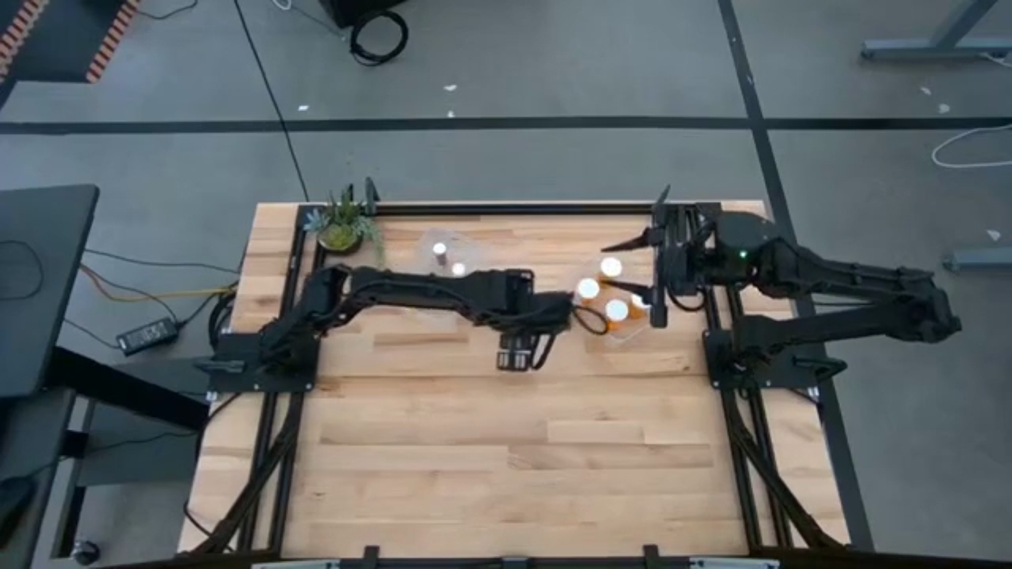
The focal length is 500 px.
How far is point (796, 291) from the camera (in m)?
0.702
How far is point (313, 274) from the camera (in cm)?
73.4
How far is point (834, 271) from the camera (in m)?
0.698
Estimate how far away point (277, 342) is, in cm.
85.7
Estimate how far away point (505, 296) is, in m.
0.726
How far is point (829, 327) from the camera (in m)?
0.826
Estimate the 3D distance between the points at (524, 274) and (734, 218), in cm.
36.6
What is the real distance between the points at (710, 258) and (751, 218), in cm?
8.3
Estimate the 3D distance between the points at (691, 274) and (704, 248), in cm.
5.0
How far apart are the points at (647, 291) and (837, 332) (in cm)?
35.1
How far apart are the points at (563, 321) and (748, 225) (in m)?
0.288
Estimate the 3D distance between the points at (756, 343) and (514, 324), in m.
0.455
